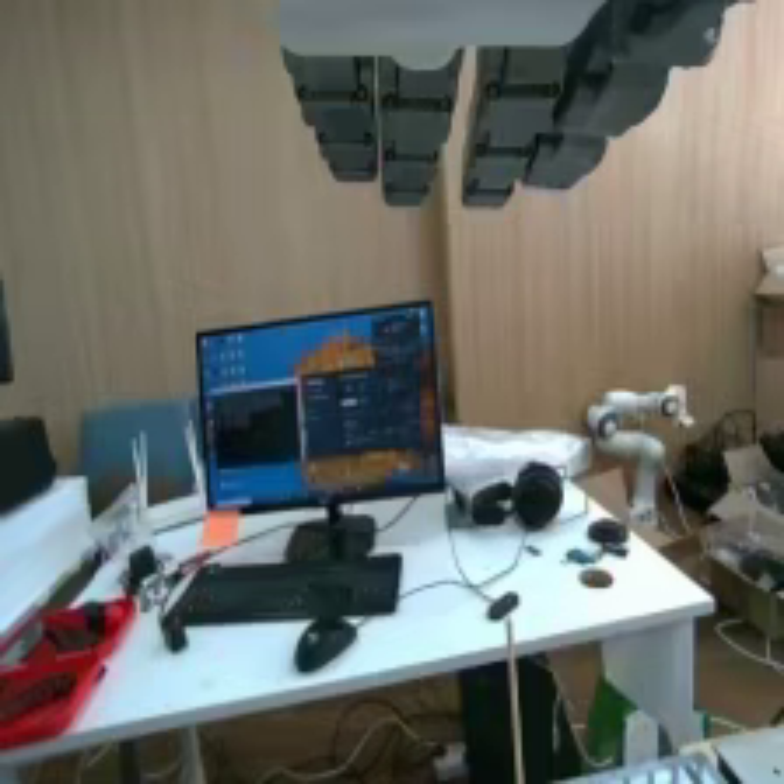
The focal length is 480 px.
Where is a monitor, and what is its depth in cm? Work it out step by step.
Position in the image: (334, 411)
Edge pixels: (205, 423), (439, 406)
Size in the image = √((439 − 205)² + (423 − 406)²) = 235 px
Actual size ≈ 53.0 cm
Depth = focal length × actual size / size in the image = 480 × 53.0 / 235 = 108.3 cm
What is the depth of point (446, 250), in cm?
261.8
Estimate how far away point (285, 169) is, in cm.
264.2
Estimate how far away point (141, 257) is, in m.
2.666
